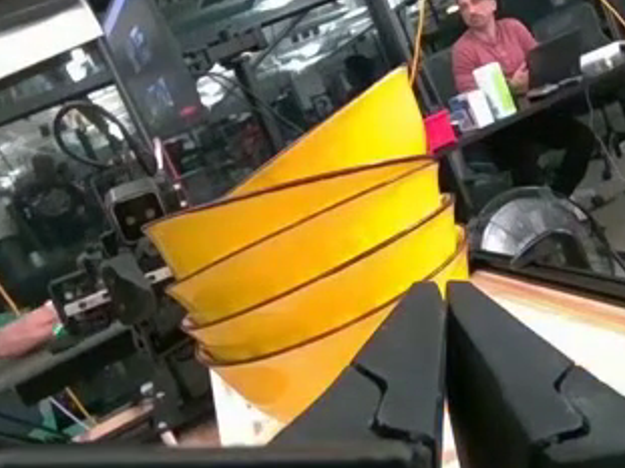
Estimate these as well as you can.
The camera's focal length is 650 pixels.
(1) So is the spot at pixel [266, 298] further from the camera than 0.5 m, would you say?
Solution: Nope
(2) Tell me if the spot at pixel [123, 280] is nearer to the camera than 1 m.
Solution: Yep
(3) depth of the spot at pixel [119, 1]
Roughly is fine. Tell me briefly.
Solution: 1.5 m.
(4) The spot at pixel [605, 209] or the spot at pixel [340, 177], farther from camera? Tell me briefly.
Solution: The spot at pixel [605, 209] sits farther back.
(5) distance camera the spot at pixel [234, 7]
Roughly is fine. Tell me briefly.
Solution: Approximately 3.7 m.
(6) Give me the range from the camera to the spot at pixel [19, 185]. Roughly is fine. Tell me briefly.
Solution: 3.5 m.
